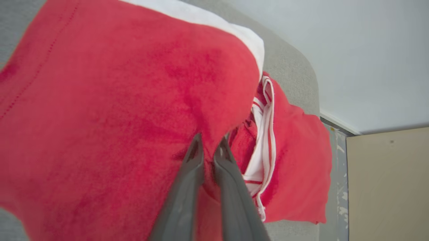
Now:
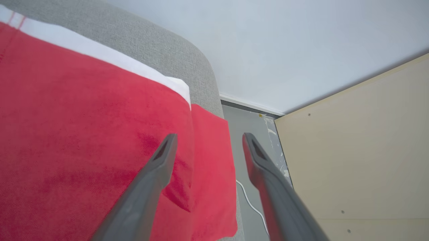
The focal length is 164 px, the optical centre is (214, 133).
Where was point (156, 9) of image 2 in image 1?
[275, 22]
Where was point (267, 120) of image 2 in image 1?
[338, 136]
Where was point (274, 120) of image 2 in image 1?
[347, 138]
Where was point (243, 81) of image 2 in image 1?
[329, 92]
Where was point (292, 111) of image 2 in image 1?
[371, 133]
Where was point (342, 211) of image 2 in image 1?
out of view
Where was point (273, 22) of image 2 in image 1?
[385, 43]
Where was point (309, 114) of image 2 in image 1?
[391, 141]
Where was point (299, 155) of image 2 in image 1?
[365, 181]
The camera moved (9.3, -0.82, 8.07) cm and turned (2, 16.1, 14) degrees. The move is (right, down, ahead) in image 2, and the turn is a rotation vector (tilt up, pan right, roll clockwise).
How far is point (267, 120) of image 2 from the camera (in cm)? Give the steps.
Same point in image 1: (338, 136)
Lens distortion: small
Without the rotation = (338, 136) rotated by (-2, -16.1, -14) degrees = (275, 120)
Parallax in x = 275 - 267 = 8 px, too small to triangulate
Depth by eye ≈ 102.0 cm
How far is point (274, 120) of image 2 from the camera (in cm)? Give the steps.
Same point in image 1: (347, 138)
Lens distortion: small
Without the rotation = (347, 138) rotated by (-2, -16.1, -14) degrees = (282, 120)
Parallax in x = 282 - 274 = 8 px, too small to triangulate
Depth by eye ≈ 108.6 cm
